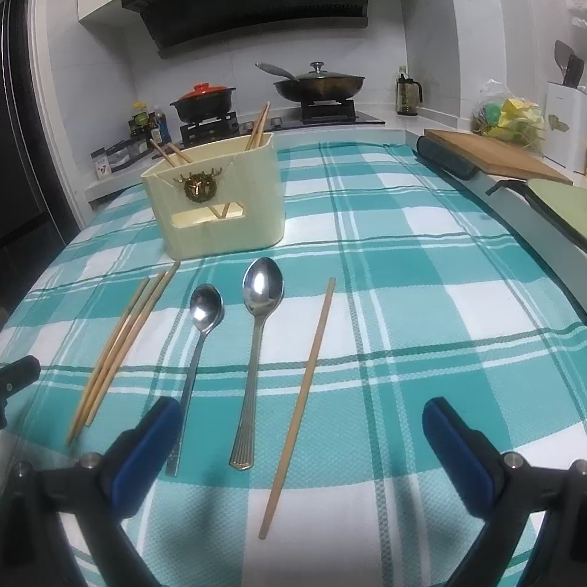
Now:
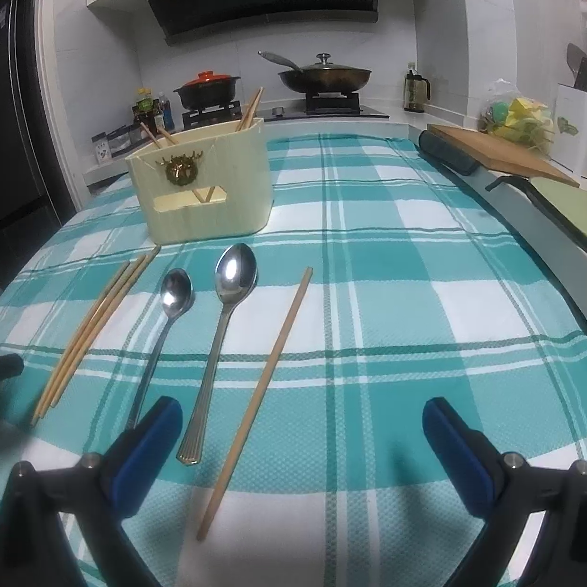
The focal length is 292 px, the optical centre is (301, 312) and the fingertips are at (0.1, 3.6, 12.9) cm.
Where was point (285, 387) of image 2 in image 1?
[325, 390]
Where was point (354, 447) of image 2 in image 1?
[394, 438]
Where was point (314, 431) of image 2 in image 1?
[356, 428]
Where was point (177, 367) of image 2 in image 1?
[218, 379]
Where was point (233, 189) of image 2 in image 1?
[253, 204]
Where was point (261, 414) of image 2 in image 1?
[306, 416]
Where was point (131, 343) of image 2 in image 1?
[165, 358]
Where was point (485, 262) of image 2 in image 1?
[490, 264]
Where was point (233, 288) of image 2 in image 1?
[263, 300]
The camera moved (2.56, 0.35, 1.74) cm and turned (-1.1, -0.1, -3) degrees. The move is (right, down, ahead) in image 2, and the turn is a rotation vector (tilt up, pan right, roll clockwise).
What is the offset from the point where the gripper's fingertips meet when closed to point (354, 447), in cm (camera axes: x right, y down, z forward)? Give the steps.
In image 1: (394, 438)
Lens distortion: too large to triangulate
Depth ~ 15.3 cm
Right of the camera ~ 3.1 cm
Down from the camera ~ 7.8 cm
From the fingertips = (right, down, depth) - fingertips = (3.1, 7.8, 15.3) - (0.1, 3.6, 12.9) = (3.0, 4.2, 2.4) cm
Between the fingers? no
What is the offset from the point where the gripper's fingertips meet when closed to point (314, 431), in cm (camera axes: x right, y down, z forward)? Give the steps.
In image 1: (356, 428)
Lens distortion: too large to triangulate
Depth ~ 16.3 cm
Right of the camera ~ 0.8 cm
Down from the camera ~ 7.1 cm
From the fingertips = (right, down, depth) - fingertips = (0.8, 7.1, 16.3) - (0.1, 3.6, 12.9) = (0.7, 3.5, 3.4) cm
Between the fingers? no
